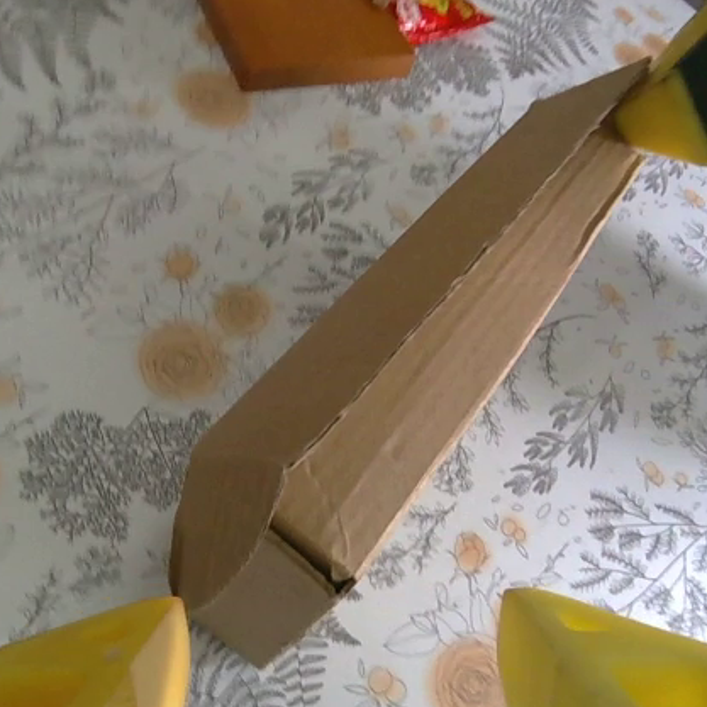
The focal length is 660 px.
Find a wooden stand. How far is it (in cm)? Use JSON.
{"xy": [294, 27], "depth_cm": 40.6}
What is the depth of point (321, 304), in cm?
34.6
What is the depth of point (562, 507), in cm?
33.6
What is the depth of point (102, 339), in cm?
30.3
